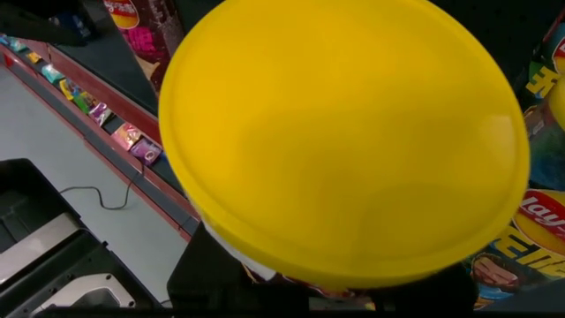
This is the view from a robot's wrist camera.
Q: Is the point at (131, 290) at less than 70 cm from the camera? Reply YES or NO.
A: YES.
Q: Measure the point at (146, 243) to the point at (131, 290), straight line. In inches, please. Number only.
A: 37.5
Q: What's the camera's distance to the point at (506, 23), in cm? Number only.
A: 33.0
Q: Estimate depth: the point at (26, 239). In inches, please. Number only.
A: 17.9
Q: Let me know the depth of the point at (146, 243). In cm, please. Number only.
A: 128.3
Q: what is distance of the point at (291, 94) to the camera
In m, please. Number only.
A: 0.070
